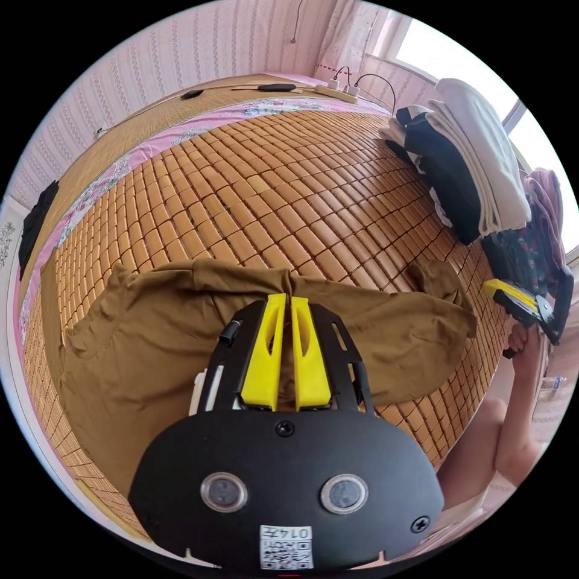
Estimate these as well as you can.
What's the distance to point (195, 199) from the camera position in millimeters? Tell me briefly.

The picture puts point (195, 199) at a depth of 209 mm.

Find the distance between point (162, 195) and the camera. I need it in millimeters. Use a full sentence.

In this image, the depth of point (162, 195) is roughly 205 mm.

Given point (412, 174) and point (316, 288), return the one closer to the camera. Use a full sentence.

Of point (412, 174) and point (316, 288), the shallower in depth is point (316, 288).

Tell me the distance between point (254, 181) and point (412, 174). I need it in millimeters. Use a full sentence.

A straight line from point (254, 181) to point (412, 174) would be 396 mm long.

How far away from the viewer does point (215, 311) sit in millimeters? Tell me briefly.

The camera is separated from point (215, 311) by 178 mm.

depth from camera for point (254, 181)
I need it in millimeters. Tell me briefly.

Point (254, 181) sits 228 mm from the camera.

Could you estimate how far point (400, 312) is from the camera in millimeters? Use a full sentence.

As far as I can tell, point (400, 312) is 199 mm from the camera.

